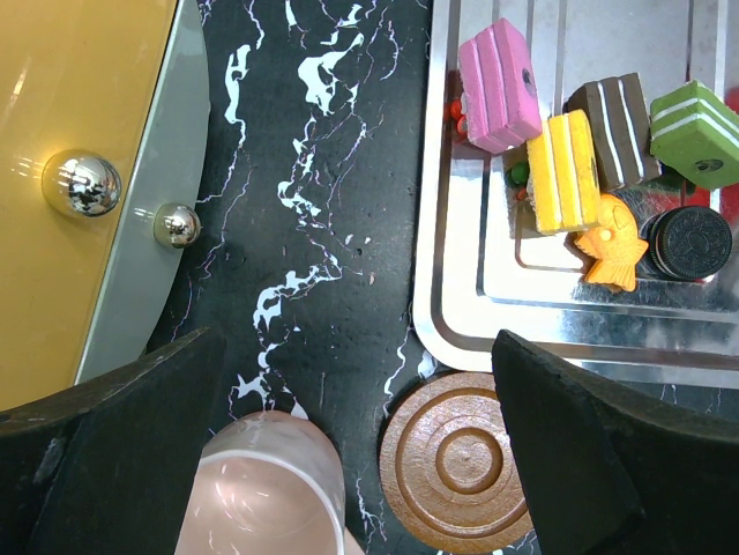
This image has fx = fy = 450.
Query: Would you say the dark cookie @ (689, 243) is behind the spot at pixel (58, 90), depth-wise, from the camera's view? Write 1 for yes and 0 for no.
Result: 1
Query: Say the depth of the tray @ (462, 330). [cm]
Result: 28.3 centimeters
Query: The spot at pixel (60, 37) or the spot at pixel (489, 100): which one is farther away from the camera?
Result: The spot at pixel (489, 100)
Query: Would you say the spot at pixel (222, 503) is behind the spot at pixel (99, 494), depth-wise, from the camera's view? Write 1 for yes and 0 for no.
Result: 1
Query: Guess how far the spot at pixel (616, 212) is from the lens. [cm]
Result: 26.7 centimeters
